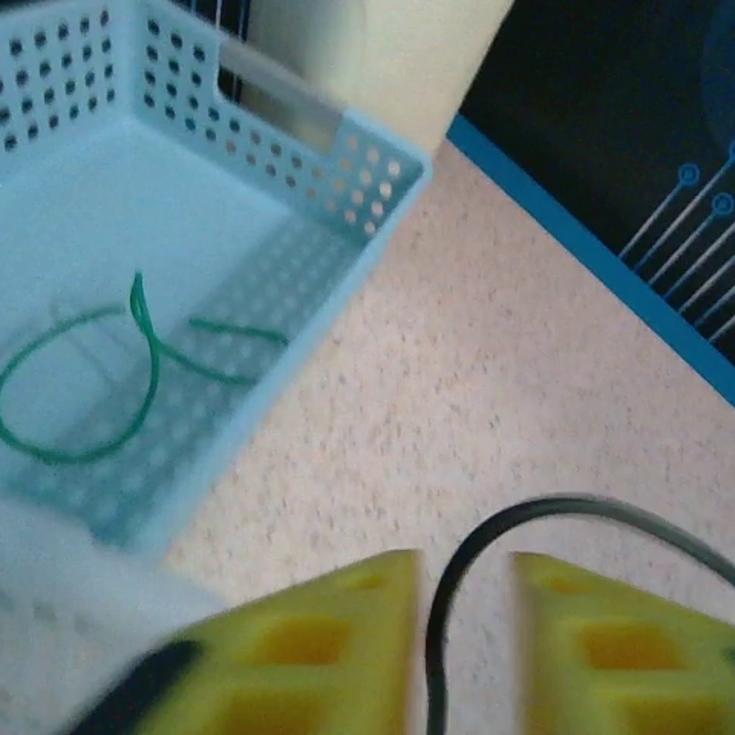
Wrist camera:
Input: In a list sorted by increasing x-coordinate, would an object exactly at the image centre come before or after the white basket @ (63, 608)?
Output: after
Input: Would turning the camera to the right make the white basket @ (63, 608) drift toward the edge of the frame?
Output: yes
